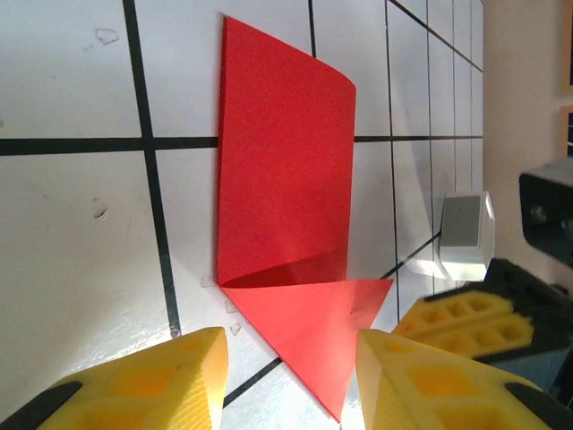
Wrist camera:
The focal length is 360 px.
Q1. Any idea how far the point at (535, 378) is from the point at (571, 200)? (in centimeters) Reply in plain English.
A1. Straight-line distance, the point at (535, 378) to the point at (571, 200): 7.4 cm.

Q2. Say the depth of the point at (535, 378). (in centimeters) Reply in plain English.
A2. The depth of the point at (535, 378) is 14.0 cm.

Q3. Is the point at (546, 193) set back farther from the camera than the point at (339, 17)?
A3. no

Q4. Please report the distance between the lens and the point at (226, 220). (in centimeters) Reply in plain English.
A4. The point at (226, 220) sits 13.6 cm from the camera.

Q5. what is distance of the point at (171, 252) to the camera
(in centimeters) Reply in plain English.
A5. The point at (171, 252) is at a depth of 11.7 cm.

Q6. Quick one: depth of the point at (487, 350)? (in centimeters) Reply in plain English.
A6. The distance from the camera to the point at (487, 350) is 14.4 cm.

